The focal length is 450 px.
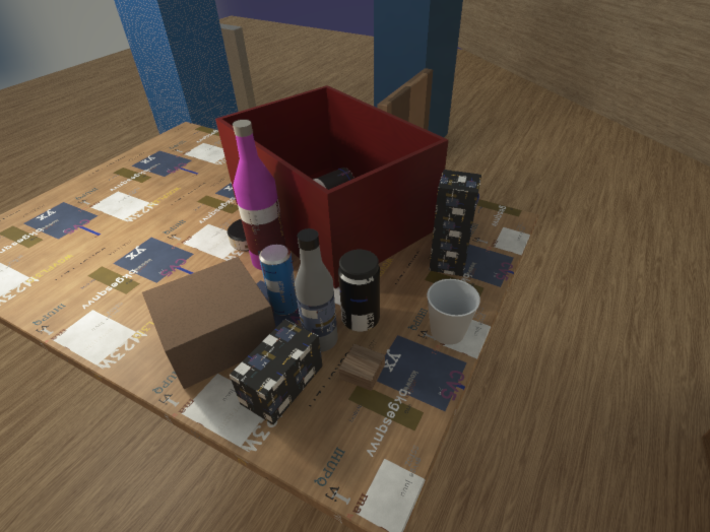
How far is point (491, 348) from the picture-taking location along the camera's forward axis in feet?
5.973

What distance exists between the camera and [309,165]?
3.923 feet

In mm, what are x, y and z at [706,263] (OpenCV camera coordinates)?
(1768, -14, 2167)

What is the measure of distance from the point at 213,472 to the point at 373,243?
3.490ft

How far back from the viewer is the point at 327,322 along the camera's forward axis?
0.729 metres

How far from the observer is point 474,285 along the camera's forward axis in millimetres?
881

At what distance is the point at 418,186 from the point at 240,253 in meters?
0.409

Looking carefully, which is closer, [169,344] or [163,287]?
[169,344]

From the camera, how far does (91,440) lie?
1.591 metres

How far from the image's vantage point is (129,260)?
38.24 inches

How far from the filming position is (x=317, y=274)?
0.669m

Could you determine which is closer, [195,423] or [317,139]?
[195,423]

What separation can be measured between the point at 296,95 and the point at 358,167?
22.5 centimetres

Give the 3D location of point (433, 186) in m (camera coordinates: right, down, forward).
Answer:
(0.164, -0.167, 0.925)

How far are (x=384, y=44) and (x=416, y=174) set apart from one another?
2.040 m

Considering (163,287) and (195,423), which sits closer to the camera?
(195,423)

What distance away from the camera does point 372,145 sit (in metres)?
1.064
